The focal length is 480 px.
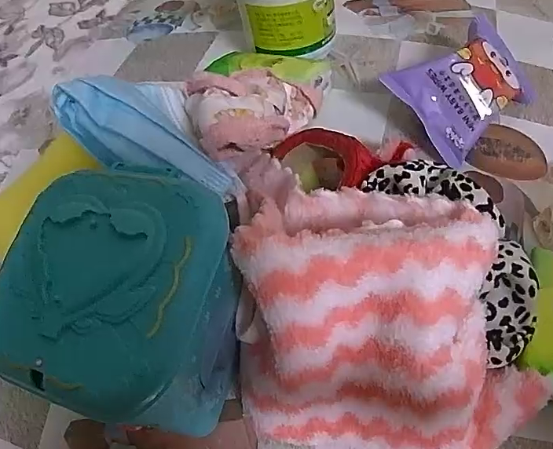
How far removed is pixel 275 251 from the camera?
139 mm

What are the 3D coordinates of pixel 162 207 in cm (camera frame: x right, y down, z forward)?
(-3.6, -0.6, 15.0)

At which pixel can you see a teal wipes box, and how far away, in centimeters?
(108,301), 13.5 centimeters

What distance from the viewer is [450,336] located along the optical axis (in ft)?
0.451

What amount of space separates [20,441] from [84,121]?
0.158 meters

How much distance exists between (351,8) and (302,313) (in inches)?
11.10

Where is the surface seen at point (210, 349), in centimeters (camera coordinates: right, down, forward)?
(-2.2, 4.0, 15.3)

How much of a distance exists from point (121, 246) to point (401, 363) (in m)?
0.093

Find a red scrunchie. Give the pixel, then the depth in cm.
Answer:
[339,145], 21.9 cm

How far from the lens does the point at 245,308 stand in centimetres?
17.5

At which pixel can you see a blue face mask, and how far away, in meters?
(124,120), 0.192 meters

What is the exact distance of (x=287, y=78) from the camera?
9.85 inches

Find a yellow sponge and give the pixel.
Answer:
(30, 191)

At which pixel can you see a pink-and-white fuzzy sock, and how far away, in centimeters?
[375,332], 14.3 centimeters

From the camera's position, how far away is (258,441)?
18.7cm

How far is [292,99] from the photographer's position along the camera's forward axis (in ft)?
0.790

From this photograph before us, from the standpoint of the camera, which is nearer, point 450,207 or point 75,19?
point 450,207

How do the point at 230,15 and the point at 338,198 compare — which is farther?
the point at 230,15

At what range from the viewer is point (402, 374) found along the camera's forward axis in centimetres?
14.0

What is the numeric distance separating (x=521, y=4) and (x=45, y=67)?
39.2 cm

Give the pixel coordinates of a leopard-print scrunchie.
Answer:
(501, 277)

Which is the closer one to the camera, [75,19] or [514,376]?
[514,376]

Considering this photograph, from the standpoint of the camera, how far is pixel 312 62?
267 millimetres
